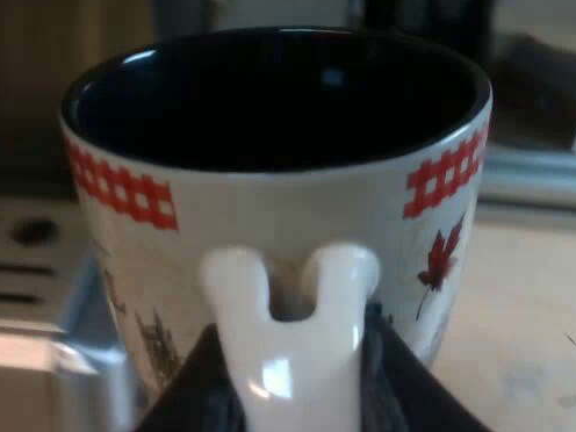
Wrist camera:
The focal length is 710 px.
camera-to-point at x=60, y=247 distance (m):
0.313
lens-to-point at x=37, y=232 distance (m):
0.320
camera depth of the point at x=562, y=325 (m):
0.359
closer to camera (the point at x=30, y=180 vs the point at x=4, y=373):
point at x=4, y=373
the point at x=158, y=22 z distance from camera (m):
0.333
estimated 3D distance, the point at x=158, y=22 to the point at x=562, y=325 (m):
0.247
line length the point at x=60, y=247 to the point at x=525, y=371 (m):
0.221
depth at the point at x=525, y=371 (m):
0.337
